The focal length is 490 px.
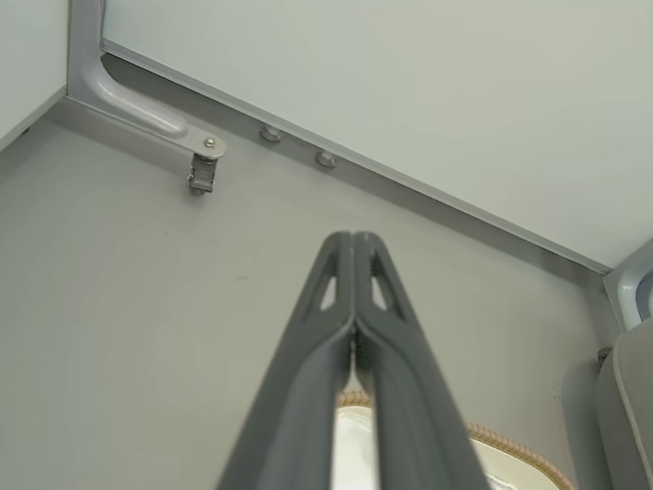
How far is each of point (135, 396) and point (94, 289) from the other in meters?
0.128

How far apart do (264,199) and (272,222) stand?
0.141 feet

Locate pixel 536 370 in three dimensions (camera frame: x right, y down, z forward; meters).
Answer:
(0.307, 0.183, 0.717)

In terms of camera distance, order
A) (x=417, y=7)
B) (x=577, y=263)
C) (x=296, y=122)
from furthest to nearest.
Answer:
(x=577, y=263) → (x=296, y=122) → (x=417, y=7)

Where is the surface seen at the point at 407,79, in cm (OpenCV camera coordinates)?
(10.9, -22.2, 64.8)

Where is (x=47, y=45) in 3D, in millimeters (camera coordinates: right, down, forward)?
(-289, -207, 501)

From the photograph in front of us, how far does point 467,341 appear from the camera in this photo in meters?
0.700

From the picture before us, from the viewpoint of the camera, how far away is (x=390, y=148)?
72.9 cm

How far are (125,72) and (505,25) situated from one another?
52.2cm

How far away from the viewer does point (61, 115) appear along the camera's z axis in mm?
665

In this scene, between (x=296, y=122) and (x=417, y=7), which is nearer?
(x=417, y=7)

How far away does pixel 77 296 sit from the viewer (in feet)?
1.724

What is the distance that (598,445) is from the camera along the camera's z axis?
67.1cm

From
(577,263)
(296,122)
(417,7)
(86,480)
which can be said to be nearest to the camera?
(86,480)

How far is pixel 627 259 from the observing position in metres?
0.821

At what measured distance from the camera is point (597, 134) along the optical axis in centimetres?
66.7

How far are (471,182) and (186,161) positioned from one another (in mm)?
423

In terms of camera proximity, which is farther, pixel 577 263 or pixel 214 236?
pixel 577 263

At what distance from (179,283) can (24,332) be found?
0.531ft

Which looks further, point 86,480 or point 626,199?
point 626,199

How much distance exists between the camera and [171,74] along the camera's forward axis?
0.690 metres

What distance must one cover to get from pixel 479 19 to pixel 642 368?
1.534 feet

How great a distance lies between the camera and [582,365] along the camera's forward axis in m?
0.763
